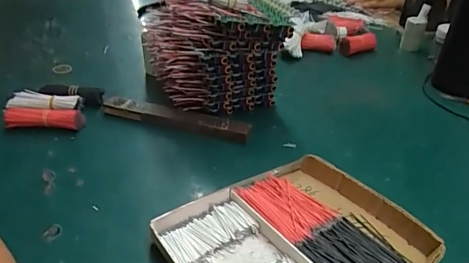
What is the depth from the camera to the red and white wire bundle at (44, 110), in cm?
51.1
